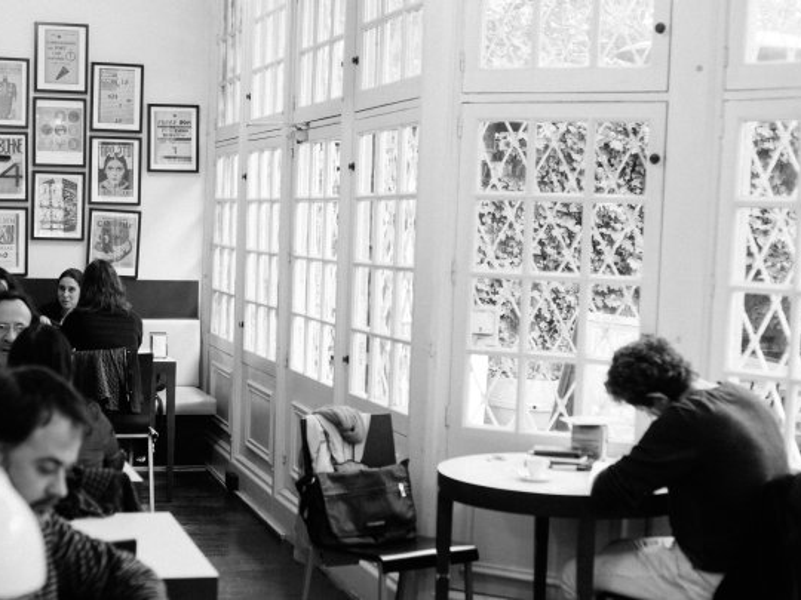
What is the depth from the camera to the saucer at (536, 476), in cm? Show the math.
Edge pixels: (518, 474), (549, 477)
Physical span across the view ≈ 11.6 cm
Span in pixels = sqrt((549 - 518)^2 + (477 - 474)^2) = 31 px
Focal length ≈ 1330 px
Depth = focal length * physical span / span in pixels = 1330 * 11.6 / 31 = 497.7 cm
